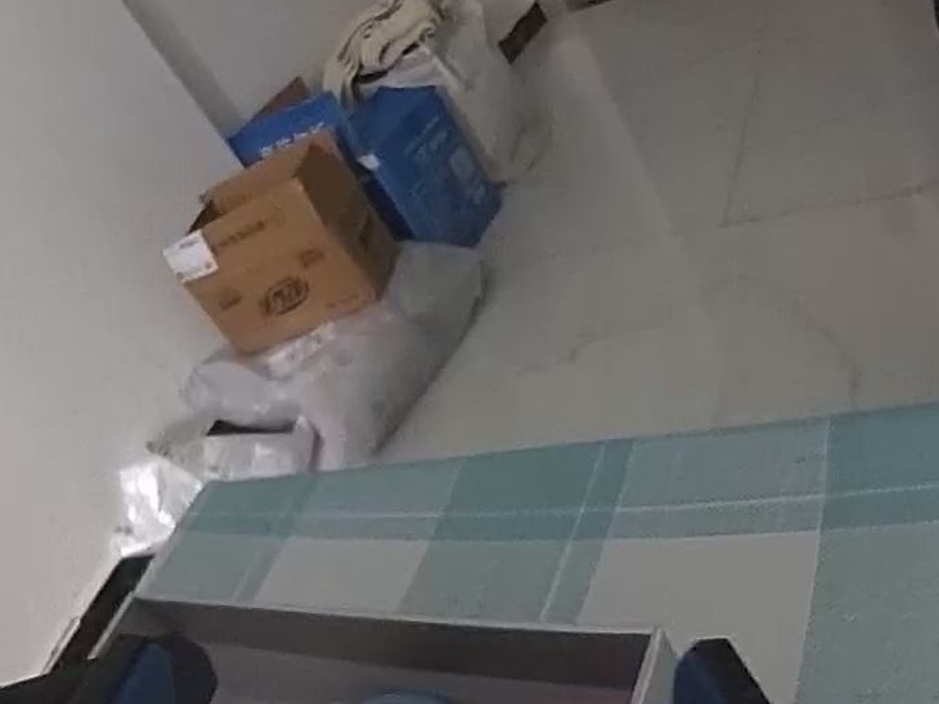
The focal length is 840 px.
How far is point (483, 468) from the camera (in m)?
0.32
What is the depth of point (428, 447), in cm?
108.6
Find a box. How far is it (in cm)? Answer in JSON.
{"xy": [287, 246], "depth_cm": 112.8}
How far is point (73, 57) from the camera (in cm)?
111.1
